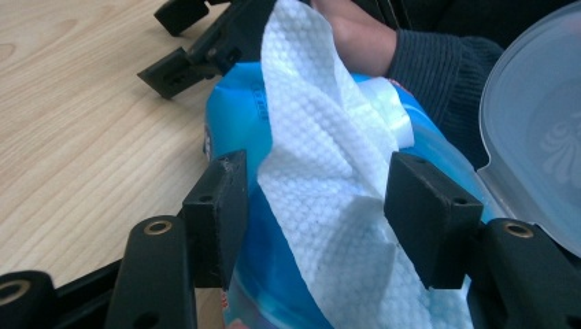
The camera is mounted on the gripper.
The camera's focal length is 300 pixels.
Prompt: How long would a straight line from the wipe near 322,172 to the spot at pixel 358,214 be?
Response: 2.6 cm.

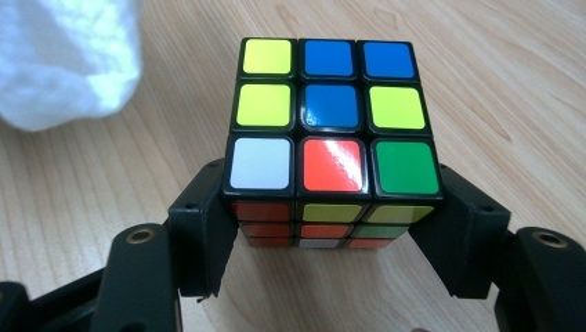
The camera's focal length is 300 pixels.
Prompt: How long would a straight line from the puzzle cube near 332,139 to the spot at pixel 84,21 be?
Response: 5.7 cm.

